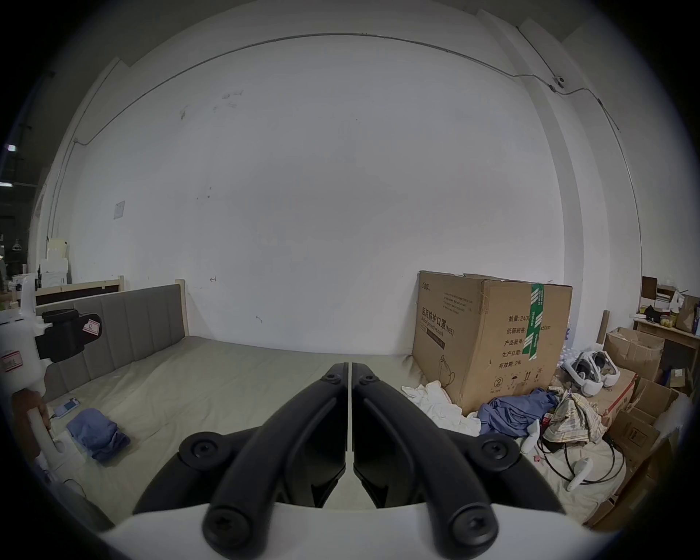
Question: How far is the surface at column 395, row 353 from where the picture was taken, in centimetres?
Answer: about 117.7cm

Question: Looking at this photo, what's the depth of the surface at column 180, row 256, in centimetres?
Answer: about 112.1cm

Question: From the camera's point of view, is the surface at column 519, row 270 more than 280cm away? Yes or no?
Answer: no

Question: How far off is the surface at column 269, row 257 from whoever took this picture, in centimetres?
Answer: about 112.9cm

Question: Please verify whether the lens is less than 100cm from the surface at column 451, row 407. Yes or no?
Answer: yes

